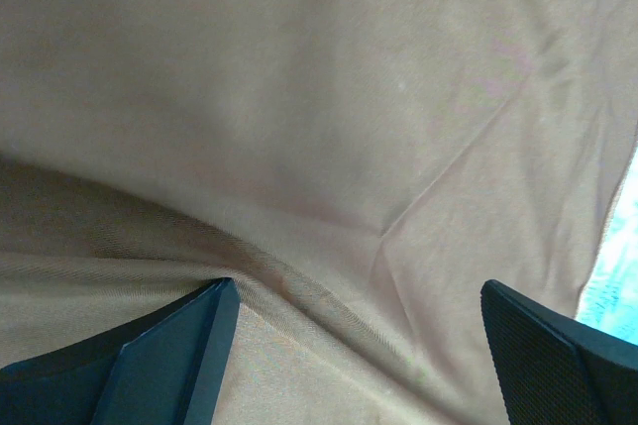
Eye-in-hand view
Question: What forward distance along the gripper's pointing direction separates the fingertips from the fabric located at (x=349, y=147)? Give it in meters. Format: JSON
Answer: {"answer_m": 0.041}

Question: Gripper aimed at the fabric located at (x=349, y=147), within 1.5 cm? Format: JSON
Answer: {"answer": false}

